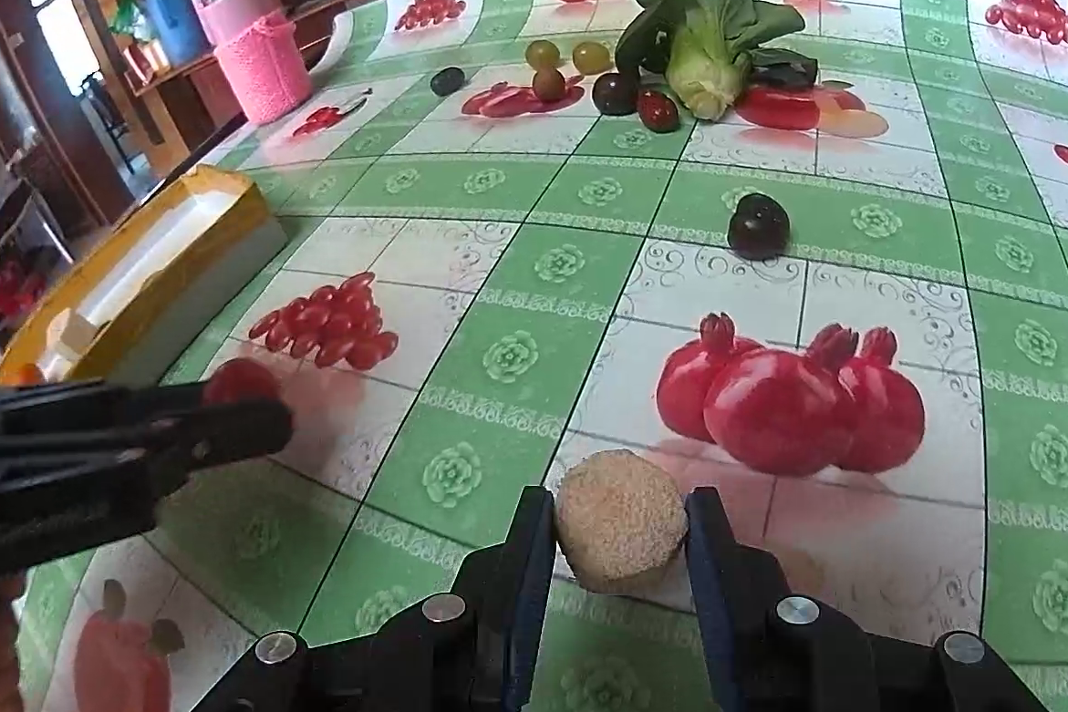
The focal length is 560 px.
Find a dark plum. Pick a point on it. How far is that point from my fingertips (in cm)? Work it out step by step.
Where the fingertips would meet: at (617, 511), depth ~ 12.9 cm
Dark plum: at (758, 226), depth ~ 20.1 cm
Forward = object depth - fingertip depth = 20.1 - 12.9 = 7.2 cm
Right of the fingertips ~ 5.3 cm
Down from the fingertips ~ -8.5 cm
Distance = sqrt(forward**2 + right**2 + down**2) = sqrt(7.2**2 + 5.3**2 + (-8.5)**2) = 12.3 cm
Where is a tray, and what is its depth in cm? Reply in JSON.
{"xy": [162, 286], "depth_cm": 21.2}
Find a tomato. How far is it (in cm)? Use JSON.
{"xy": [239, 380], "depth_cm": 15.7}
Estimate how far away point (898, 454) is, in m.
0.152
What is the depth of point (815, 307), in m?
0.193
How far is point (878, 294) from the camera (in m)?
0.193
